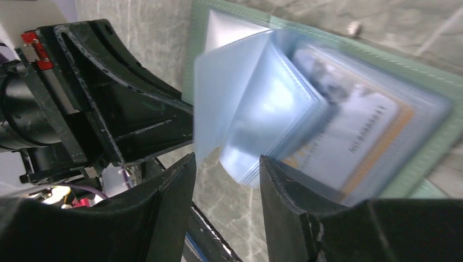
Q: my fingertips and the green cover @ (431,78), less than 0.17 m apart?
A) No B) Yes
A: B
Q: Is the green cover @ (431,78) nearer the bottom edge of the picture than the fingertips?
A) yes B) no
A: B
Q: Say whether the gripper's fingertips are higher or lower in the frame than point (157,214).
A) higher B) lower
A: A
